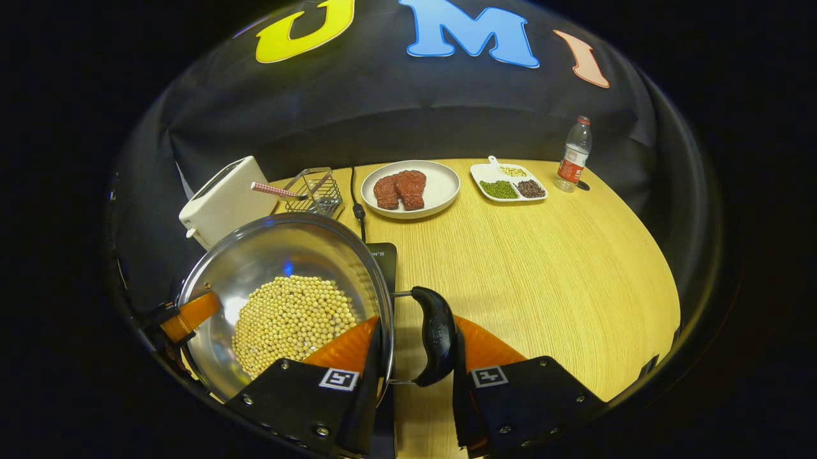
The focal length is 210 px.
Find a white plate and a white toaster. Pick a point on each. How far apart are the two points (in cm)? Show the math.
White plate: at (441, 192), depth: about 42.1 cm
White toaster: at (237, 211), depth: about 29.4 cm
Offset across the image: about 40.5 cm
Depth offset = 42.1 - 29.4 = 12.7 cm
Straight-line distance = sqrt(offset across the image^2 + depth offset^2) = sqrt(40.5^2 + 12.7^2) = 42.4 cm
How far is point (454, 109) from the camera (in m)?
0.419
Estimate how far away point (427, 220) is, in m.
0.376
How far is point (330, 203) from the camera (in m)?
0.380
